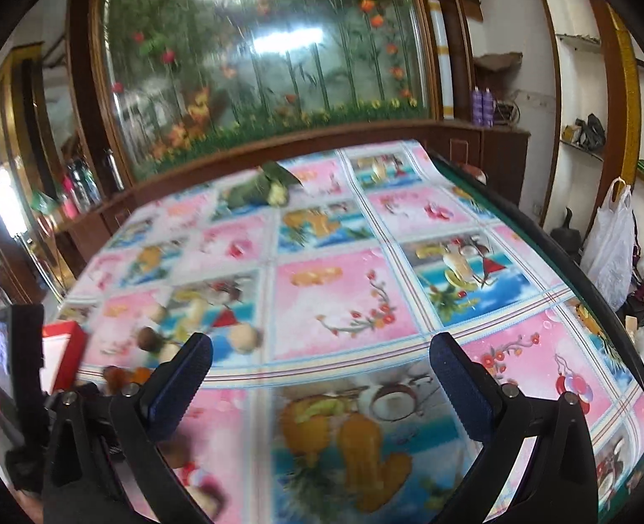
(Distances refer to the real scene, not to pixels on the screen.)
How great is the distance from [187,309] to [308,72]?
1.284 metres

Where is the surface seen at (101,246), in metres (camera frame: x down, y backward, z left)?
(-0.100, -1.176, 1.395)

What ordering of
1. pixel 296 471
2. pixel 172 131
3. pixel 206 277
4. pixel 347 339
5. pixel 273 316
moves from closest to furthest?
pixel 296 471
pixel 347 339
pixel 273 316
pixel 206 277
pixel 172 131

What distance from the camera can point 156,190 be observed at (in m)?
1.194

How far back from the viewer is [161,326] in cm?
24.4

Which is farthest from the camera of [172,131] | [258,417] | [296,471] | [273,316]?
[172,131]

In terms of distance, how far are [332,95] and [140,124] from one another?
3.595 ft

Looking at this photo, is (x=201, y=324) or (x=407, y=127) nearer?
(x=201, y=324)

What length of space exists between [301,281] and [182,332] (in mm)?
140

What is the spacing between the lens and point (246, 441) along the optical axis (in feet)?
0.468

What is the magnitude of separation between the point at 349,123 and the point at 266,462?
1.356 metres

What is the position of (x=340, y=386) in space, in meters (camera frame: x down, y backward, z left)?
(0.091, -0.172, -0.014)

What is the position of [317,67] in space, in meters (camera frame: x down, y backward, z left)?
(-0.985, -1.032, 0.022)

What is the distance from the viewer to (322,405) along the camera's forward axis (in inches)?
6.34

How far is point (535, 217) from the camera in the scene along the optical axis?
121.0 centimetres

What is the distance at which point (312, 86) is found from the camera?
109.1cm

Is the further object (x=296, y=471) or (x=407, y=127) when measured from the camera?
(x=407, y=127)

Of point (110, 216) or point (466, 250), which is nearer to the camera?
point (466, 250)

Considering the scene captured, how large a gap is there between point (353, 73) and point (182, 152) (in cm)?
99.7

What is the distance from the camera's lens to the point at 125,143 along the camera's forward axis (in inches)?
41.58

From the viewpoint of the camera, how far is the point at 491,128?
1005 millimetres

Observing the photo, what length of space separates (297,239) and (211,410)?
0.768 ft

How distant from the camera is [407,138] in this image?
1172mm
